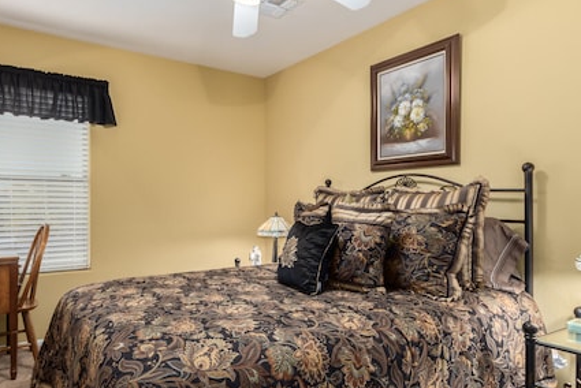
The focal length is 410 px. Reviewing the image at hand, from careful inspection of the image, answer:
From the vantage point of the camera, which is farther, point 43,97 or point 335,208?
point 43,97

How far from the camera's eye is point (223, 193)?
171 inches

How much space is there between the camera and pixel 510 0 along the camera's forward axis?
263cm

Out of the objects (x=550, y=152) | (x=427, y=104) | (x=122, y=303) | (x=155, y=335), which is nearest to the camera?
(x=155, y=335)

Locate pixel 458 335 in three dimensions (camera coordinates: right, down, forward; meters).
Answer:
(0.75, 0.64, 1.88)

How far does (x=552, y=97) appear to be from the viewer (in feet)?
8.00

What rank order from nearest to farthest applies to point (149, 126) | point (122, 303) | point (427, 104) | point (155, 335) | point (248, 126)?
1. point (155, 335)
2. point (122, 303)
3. point (427, 104)
4. point (149, 126)
5. point (248, 126)

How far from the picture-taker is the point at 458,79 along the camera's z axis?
2.86m

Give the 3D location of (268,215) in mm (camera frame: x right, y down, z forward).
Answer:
(-266, 248, 4602)

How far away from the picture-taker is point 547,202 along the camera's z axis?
2.44m

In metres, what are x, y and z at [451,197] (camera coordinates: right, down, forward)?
(0.91, 0.03, 2.44)

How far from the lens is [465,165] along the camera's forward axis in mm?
2840

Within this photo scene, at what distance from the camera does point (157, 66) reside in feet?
12.9

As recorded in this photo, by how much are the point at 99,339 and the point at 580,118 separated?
260 centimetres

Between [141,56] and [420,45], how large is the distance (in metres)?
2.47

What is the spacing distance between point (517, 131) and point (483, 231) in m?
0.67

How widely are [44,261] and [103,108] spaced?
142 centimetres

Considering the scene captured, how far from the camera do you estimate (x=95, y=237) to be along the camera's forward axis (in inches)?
138

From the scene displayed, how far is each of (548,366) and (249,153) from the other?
324 cm

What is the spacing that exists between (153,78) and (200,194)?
4.02ft

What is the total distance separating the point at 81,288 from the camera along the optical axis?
221cm

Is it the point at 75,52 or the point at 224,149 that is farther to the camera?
the point at 224,149
